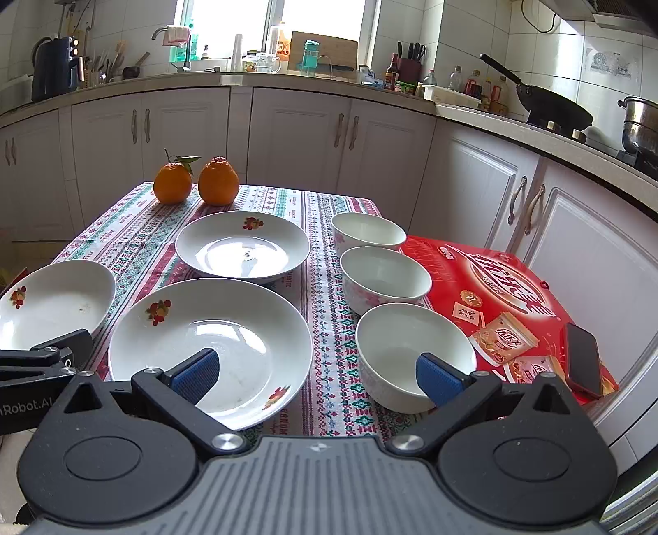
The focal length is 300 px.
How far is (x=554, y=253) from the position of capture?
0.577m

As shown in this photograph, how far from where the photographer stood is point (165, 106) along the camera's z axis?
0.940m

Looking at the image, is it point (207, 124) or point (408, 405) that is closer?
point (408, 405)

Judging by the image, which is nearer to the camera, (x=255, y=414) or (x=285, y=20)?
(x=255, y=414)

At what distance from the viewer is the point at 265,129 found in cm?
106.7

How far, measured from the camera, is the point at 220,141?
1.069m

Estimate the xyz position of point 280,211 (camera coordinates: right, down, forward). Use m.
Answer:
(-0.073, -0.136, 0.572)

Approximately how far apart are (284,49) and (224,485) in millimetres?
1708

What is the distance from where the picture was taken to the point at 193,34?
1.130 meters

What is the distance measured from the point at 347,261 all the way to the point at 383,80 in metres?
1.476

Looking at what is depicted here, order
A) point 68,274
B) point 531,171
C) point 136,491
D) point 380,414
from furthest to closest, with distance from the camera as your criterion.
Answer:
1. point 531,171
2. point 68,274
3. point 380,414
4. point 136,491

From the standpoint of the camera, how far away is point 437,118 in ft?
3.554

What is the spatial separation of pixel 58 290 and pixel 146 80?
101.5 cm

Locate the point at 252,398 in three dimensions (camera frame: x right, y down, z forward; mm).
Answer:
(-54, 95, 234)

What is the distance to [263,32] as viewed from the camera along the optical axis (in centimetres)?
123.3

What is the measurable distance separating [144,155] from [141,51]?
0.755 meters

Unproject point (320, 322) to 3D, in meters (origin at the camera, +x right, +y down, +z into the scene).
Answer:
(0.003, 0.044, 0.334)

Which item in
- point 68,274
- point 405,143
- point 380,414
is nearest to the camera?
point 380,414

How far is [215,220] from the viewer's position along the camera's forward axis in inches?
17.44

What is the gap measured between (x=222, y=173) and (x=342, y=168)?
0.786 meters

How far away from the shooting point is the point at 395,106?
3.459 feet

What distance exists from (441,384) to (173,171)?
22.39 inches
